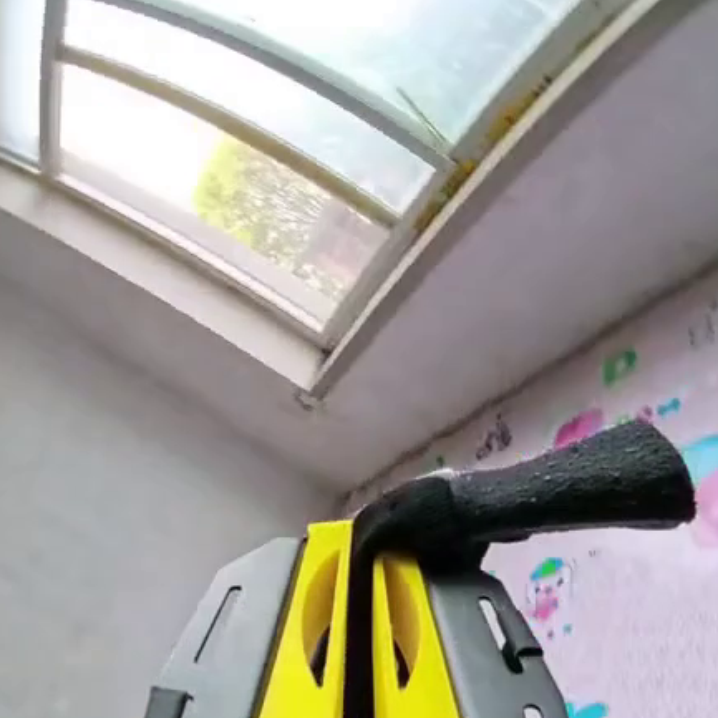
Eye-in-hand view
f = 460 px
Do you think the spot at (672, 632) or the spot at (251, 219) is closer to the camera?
Should be the spot at (672, 632).
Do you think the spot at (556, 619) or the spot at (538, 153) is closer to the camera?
Should be the spot at (556, 619).
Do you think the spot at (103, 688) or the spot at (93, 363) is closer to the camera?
Should be the spot at (103, 688).
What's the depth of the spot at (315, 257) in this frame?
5.5 feet, roughly.
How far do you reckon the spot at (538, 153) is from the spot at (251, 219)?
Approximately 3.4 feet.
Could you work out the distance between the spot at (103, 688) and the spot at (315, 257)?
5.8 feet or so.
